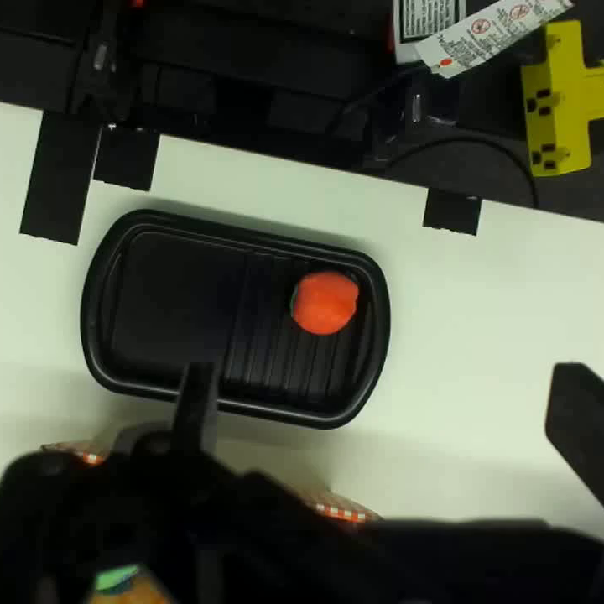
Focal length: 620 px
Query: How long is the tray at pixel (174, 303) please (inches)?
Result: Approximately 10.2 in
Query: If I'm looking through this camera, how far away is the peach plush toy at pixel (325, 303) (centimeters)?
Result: Approximately 48.8 cm
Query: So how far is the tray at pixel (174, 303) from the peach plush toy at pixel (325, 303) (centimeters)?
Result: Approximately 13.7 cm
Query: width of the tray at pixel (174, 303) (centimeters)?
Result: Approximately 14.8 cm
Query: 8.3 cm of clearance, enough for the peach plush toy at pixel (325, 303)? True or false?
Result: True
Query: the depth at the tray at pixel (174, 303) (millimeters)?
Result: Approximately 538 mm
